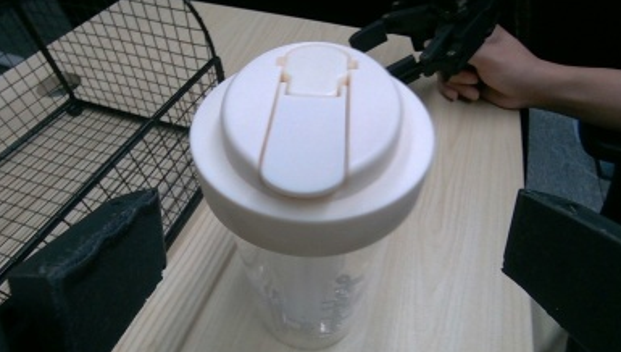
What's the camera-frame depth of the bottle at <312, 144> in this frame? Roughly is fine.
Around 101 mm.
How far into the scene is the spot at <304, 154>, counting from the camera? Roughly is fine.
I'd say 99 mm.
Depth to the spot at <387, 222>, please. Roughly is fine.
About 107 mm from the camera.
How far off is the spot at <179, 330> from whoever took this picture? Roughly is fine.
That's 237 mm.
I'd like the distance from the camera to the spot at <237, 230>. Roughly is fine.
The depth is 111 mm.
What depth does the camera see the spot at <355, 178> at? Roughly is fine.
Roughly 98 mm from the viewpoint.
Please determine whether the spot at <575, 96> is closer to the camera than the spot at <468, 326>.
no
